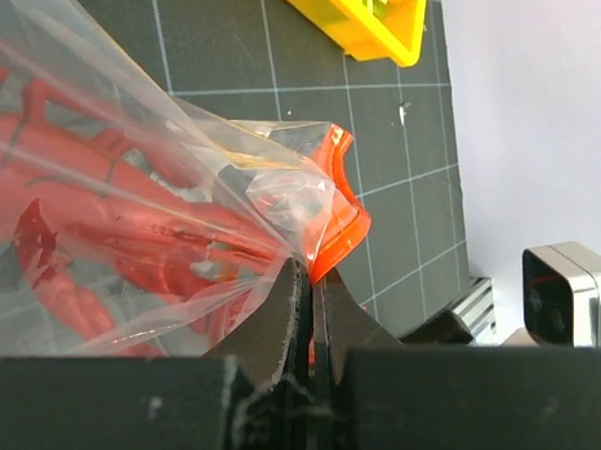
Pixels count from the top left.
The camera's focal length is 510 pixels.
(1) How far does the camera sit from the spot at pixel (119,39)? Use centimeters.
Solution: 31.4 cm
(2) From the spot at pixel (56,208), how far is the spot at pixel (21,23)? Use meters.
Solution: 0.103 m
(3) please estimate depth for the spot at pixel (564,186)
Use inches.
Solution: 25.7 in
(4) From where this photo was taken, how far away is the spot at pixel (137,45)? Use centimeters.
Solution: 32.3 cm
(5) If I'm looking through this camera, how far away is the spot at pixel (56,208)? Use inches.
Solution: 10.5 in
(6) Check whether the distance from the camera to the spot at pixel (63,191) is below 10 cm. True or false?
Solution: False
